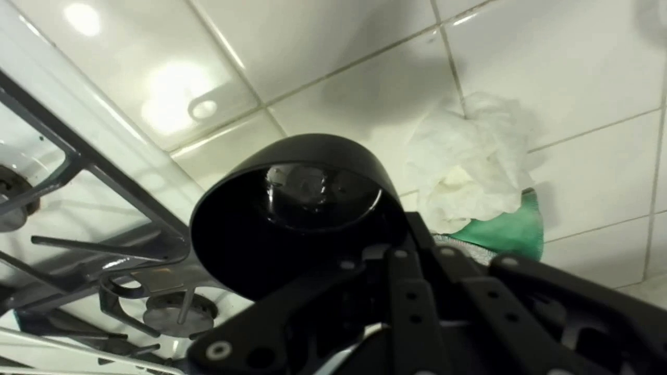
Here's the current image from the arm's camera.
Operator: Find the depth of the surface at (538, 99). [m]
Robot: Around 0.236 m
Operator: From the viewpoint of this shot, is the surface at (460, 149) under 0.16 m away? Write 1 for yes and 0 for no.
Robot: 0
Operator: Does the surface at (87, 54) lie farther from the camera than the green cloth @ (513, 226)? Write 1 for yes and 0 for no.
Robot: 0
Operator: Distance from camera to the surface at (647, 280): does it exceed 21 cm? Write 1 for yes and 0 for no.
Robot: 1
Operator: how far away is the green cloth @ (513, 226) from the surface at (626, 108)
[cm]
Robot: Around 10.8 cm
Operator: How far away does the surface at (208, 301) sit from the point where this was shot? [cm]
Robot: Around 45.5 cm
